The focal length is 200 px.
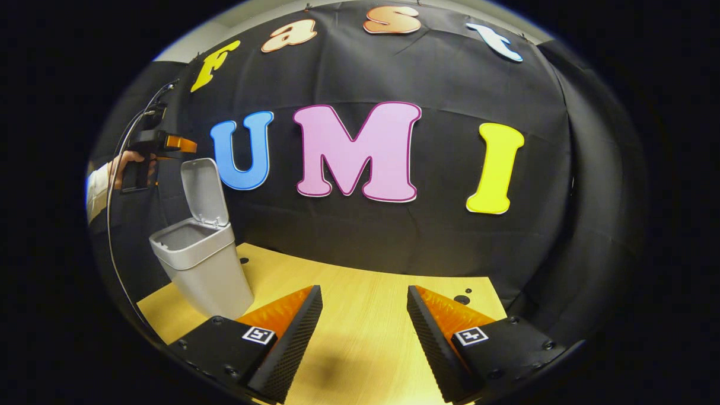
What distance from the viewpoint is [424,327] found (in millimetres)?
85

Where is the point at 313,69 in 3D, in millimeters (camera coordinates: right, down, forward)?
(-138, -452, 421)

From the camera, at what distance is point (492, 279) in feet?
1.796

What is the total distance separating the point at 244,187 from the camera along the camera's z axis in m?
0.600

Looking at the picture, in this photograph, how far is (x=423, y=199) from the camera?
0.491 metres

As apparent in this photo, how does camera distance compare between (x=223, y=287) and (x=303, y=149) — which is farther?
(x=303, y=149)

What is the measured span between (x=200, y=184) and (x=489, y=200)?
2.620 ft

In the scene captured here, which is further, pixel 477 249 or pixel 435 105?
pixel 477 249

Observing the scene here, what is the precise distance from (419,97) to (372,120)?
14.2 cm

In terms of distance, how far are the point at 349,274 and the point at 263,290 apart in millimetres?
295

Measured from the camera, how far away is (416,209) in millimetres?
505

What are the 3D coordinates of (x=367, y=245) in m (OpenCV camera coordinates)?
(0.024, 0.153, 0.587)

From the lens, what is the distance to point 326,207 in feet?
1.848

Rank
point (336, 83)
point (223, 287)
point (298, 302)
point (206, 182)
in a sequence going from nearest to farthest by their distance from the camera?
1. point (298, 302)
2. point (223, 287)
3. point (206, 182)
4. point (336, 83)

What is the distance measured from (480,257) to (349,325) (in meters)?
0.481

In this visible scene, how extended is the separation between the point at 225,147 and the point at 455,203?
80.3 cm

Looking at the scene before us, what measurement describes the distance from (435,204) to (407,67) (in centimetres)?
44.0

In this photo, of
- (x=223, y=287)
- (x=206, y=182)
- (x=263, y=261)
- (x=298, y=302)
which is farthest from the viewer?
(x=263, y=261)

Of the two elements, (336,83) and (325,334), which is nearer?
(325,334)

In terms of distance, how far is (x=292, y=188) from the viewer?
0.565 meters

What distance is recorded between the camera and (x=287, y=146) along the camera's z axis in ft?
1.692

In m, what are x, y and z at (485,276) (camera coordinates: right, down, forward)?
(0.473, 0.311, 0.549)

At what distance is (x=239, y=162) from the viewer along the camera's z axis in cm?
56.9
